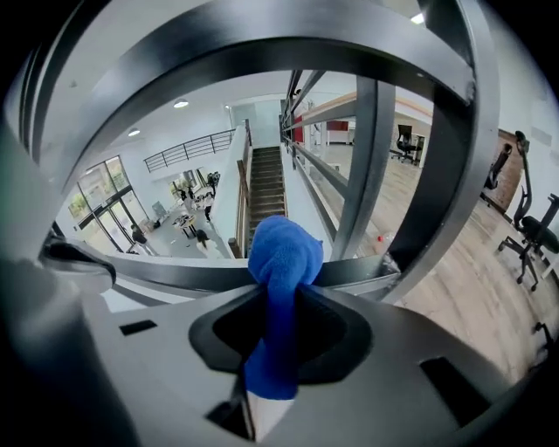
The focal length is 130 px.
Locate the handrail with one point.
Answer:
(174, 272)

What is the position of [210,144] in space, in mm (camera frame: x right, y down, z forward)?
(-3218, -3363, 5112)

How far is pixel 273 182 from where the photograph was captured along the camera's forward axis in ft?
14.825

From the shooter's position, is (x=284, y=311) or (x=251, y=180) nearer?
(x=284, y=311)

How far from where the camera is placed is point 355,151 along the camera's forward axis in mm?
212

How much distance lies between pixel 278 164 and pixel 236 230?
2975 millimetres

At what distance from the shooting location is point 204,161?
5419mm

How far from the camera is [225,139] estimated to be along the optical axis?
16.728ft

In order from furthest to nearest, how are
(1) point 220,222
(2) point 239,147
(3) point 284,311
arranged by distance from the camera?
(2) point 239,147, (1) point 220,222, (3) point 284,311

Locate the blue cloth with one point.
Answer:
(282, 256)

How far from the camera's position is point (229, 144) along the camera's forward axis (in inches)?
205.80

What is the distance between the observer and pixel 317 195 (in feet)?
2.053

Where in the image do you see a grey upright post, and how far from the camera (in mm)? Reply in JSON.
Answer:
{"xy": [366, 166], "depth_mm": 191}

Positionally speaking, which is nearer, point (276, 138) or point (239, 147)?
point (239, 147)

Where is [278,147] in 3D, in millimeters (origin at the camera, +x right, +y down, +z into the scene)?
(-147, -2980, 5109)

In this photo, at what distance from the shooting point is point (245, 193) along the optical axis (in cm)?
418.1

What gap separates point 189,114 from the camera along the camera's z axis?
13.978 ft

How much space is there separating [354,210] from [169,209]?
32.678 ft

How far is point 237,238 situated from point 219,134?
477.3cm

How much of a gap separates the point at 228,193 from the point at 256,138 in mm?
4913
